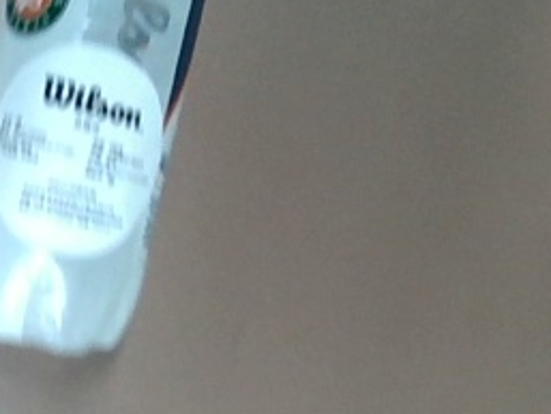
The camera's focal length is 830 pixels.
Operator: How far from the camera would you say the spot at (239,84) is? Measure in centimetres.
Robot: ~36.2 centimetres.
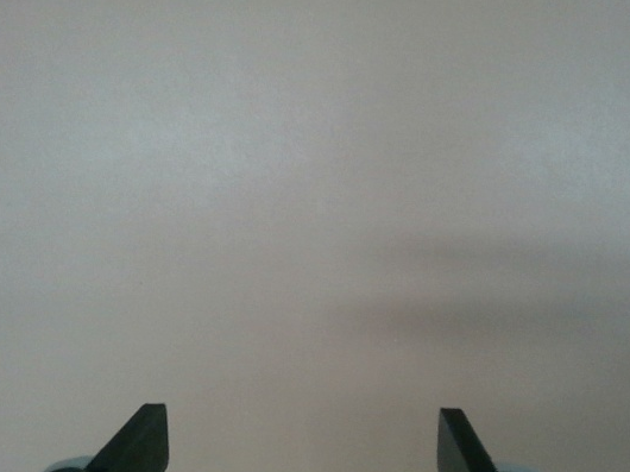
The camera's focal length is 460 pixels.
Operator: How far from the camera would you say the spot at (41,11) is? Measure in centimetres.
Robot: ~60.2 centimetres.
